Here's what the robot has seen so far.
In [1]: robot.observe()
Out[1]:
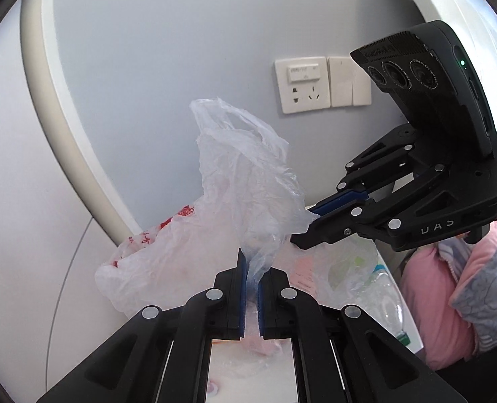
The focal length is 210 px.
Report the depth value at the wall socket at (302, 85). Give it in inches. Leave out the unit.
10.8

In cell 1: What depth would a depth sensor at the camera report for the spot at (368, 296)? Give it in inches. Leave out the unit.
9.0

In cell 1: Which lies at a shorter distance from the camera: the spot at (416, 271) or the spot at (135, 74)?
spot at (135, 74)

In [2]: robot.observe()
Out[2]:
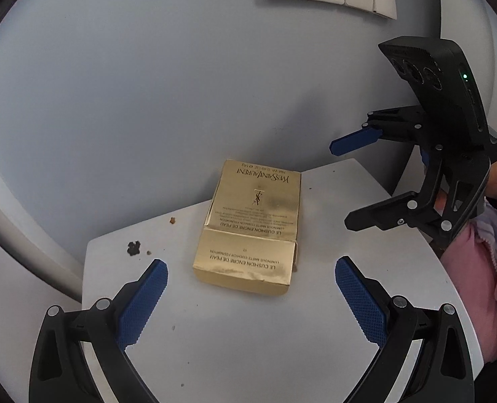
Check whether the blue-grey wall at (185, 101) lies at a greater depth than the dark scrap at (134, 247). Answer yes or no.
No.

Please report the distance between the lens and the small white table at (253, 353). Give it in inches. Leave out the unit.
5.0

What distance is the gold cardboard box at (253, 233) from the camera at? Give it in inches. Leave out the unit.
6.5

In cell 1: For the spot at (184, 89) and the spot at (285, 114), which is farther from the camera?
spot at (285, 114)

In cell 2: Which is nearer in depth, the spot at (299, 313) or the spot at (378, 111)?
spot at (299, 313)

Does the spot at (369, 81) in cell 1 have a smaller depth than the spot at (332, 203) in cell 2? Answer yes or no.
No.

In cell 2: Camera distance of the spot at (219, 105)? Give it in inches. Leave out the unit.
6.8

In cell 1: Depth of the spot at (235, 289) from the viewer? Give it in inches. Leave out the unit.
3.2

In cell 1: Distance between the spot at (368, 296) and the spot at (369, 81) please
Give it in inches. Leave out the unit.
13.7

